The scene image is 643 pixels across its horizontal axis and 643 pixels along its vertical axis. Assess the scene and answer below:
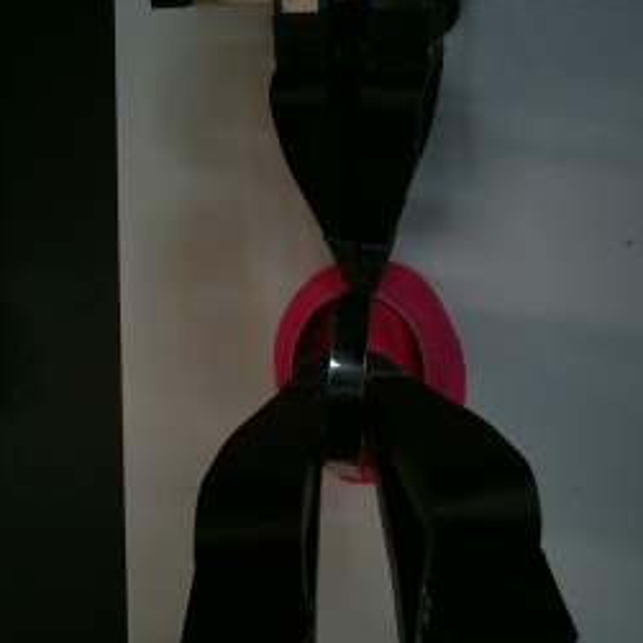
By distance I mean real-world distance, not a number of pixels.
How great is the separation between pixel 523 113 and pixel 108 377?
0.232 metres

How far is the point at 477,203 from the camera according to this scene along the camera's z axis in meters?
0.190

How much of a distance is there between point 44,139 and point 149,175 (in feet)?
0.210

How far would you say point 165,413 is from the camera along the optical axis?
0.694 feet

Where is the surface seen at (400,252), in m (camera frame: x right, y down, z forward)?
(0.038, -0.025, 0.195)

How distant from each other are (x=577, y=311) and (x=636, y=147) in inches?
2.38

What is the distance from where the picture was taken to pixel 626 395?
18.2 centimetres

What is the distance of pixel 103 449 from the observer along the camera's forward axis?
0.217 m

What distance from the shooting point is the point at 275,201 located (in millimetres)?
202

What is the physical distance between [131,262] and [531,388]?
207 mm

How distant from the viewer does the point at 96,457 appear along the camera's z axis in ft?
0.713

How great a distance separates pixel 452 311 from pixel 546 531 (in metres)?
0.090

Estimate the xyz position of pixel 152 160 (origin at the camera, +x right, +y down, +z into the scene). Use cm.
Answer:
(-8.9, -6.4, 20.9)

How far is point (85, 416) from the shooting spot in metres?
0.218

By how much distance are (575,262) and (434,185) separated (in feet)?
0.229

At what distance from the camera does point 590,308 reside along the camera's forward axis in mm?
184

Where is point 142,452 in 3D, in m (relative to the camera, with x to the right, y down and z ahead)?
(-0.096, 0.053, 0.214)

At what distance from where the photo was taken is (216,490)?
7.2cm
